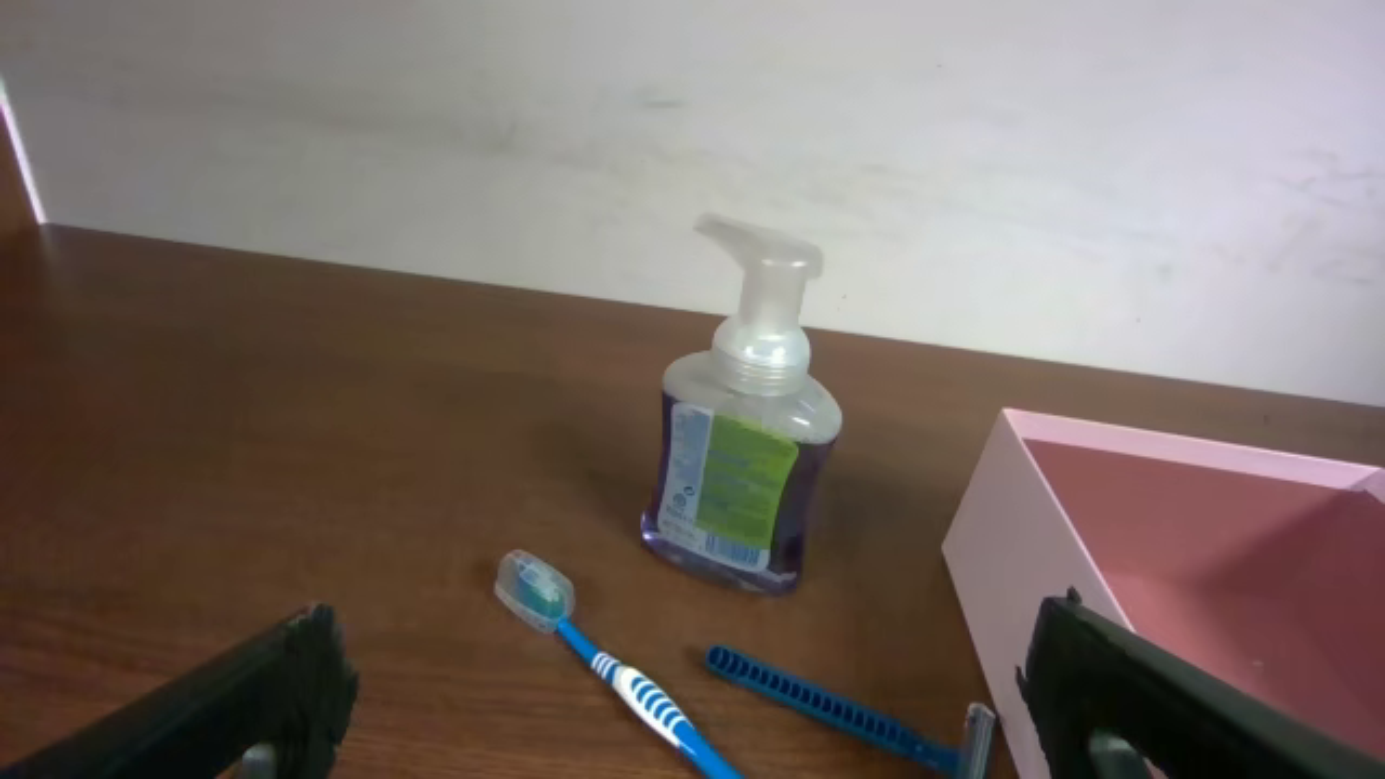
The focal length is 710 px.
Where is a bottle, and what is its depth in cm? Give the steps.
Location: (752, 418)
Opposite edges: (663, 387), (838, 426)
Size in the image = √((838 − 663)² + (426 − 387)²) = 179 px
Physical size ≈ 7.6 cm
Depth = focal length × physical size / size in the image = 710 × 7.6 / 179 = 30.1 cm
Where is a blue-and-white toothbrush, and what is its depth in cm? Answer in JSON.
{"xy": [535, 593], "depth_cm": 29.9}
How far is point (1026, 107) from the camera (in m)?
0.54
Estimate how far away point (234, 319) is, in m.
0.50
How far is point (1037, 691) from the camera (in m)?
0.09
